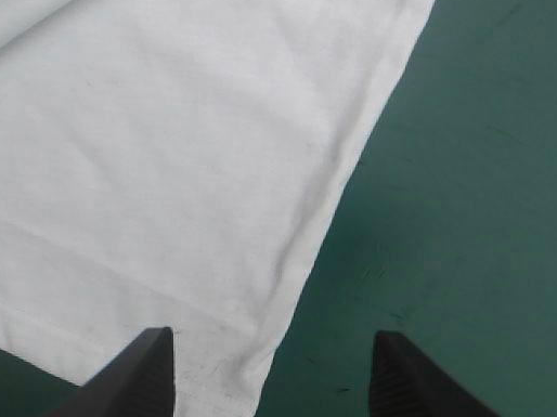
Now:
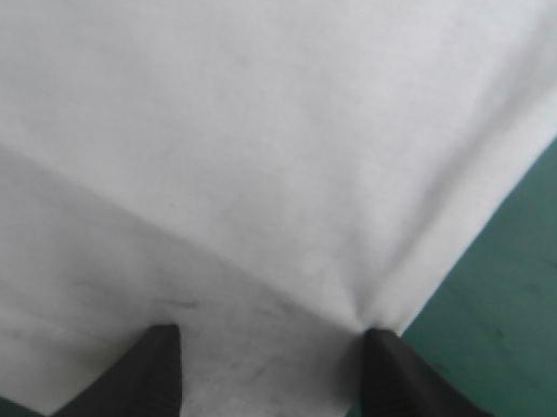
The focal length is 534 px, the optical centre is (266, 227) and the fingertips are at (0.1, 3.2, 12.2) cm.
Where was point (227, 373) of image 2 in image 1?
[198, 372]
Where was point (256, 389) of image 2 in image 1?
[213, 379]
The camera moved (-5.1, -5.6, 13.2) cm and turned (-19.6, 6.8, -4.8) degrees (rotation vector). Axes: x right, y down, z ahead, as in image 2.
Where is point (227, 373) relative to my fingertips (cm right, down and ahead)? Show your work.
Same point in image 1: (198, 372)
Lens distortion: small
Corrected for the turn = (198, 372) rotated by (19.6, -6.8, 4.8) degrees = (131, 178)
Shift in y = 178 - 373 = -195 px
Pixels from centre = 178 - 227 = -49 px
Depth = (focal length · move down - pixels from centre · move ahead) / shift = (534 · (-5.6) - (-49) · 13.2) / (-195) = (-2990.4 - (-646.8)) / (-195) = -2343.6 / (-195) = 12.0 cm
Right of the camera = (x - centre x) · depth / focal length = (227 - 266) · 12.0 / 534 = -0.9 cm
Down from the camera = (y - centre y) · depth / focal length = (373 - 227) · 12.0 / 534 = 3.3 cm
From the fingertips = (right, down, depth) - fingertips = (-0.9, 3.3, 12.0) - (0.1, 3.2, 12.2) = (-1.0, 0.1, -0.2) cm
Between the fingers? yes
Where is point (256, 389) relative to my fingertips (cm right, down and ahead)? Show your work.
Same point in image 1: (213, 379)
Lens distortion: small
Corrected for the turn = (213, 379) rotated by (19.6, -6.8, 4.8) degrees = (146, 186)
Shift in y = 186 - 389 = -203 px
Pixels from centre = 186 - 227 = -41 px
Depth = (focal length · move down - pixels from centre · move ahead) / shift = (534 · (-5.6) - (-41) · 13.2) / (-203) = (-2990.4 - (-541.2)) / (-203) = -2449.2 / (-203) = 12.1 cm
Right of the camera = (x - centre x) · depth / focal length = (256 - 266) · 12.1 / 534 = -0.2 cm
Down from the camera = (y - centre y) · depth / focal length = (389 - 227) · 12.1 / 534 = 3.7 cm
From the fingertips = (right, down, depth) - fingertips = (-0.2, 3.7, 12.1) - (0.1, 3.2, 12.2) = (-0.3, 0.5, -0.1) cm
Between the fingers? yes
